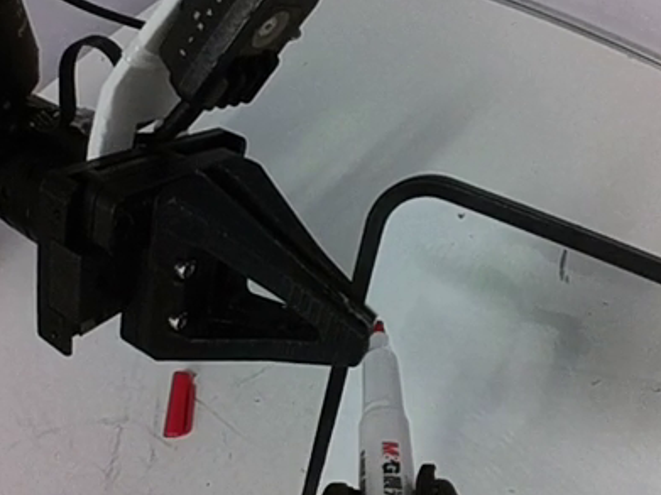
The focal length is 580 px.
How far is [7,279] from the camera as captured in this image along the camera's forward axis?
425mm

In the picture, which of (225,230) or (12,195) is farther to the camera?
(12,195)

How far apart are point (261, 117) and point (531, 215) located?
14.08 inches

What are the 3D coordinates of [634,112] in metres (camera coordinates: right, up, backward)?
(0.247, 0.109, -0.421)

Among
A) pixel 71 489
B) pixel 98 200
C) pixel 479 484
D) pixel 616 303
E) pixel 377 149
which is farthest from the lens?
pixel 377 149

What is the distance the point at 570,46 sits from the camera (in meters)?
0.472

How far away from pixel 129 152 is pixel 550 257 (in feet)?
0.456

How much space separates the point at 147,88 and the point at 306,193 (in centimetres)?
24.8

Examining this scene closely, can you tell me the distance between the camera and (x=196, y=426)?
0.340 m

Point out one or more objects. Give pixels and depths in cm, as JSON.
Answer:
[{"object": "marker", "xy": [384, 456], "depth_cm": 9.7}]

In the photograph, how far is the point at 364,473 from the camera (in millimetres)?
94

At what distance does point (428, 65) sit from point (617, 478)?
397mm

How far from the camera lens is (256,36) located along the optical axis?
0.560 feet

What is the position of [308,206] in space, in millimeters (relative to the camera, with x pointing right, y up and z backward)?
(-16, 29, -417)

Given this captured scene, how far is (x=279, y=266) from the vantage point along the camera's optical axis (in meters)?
0.179

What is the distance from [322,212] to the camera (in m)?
0.413

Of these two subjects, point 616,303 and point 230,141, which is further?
point 230,141

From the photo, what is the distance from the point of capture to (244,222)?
18.1cm
